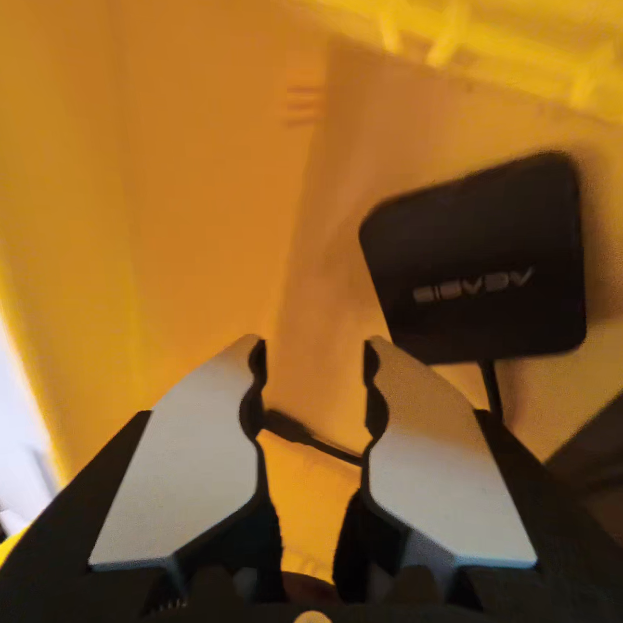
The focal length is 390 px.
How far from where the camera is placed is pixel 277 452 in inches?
8.64

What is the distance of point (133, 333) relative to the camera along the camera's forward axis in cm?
10.8

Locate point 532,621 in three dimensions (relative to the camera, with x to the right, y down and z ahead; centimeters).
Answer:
(3.1, 4.4, 4.7)

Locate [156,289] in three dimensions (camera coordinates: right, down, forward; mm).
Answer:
(-43, -4, 109)

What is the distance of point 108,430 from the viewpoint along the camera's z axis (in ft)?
0.384

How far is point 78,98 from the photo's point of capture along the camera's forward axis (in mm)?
69

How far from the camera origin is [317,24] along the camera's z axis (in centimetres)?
12.0

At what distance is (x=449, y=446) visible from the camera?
7.9cm

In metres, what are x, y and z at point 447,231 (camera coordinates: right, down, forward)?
(0.042, -0.022, 0.124)

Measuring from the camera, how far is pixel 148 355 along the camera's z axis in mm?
119

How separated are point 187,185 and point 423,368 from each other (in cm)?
7.7

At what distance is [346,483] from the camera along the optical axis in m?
0.211

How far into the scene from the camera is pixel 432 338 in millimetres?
142
